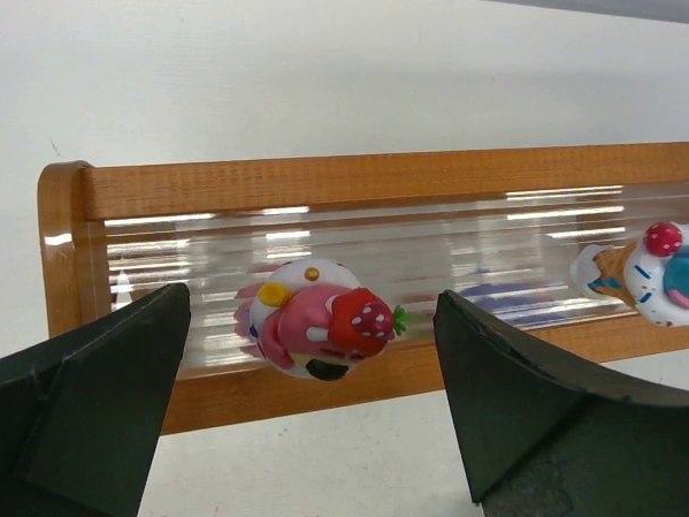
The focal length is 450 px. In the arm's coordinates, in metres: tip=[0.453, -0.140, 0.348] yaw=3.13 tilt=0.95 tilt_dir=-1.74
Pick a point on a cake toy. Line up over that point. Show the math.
Cake toy: at (648, 272)
Where the gripper would land: (310, 297)
Gap right in the picture: about 0.128 m
Gap up in the picture: about 0.009 m
Picture right, in the arm's axes = (cos(yaw), sin(yaw)) = (cos(3.13), sin(3.13)) = (-1.000, 0.012)
Picture up, in the arm's axes = (-sin(yaw), cos(yaw)) = (-0.012, -1.000)
Move = gap right * picture right + gap up * picture up = 0.128 * (-1.000, 0.012) + 0.009 * (-0.012, -1.000) = (-0.128, -0.007) m
Goal = tip + move = (0.453, -0.140) + (-0.128, -0.007) = (0.325, -0.147) m
Distance to move = sqrt((-0.128)^2 + (-0.007)^2) = 0.128 m
Lined up before moving (within 0.02 m)? 0.128 >= 0.02, so no
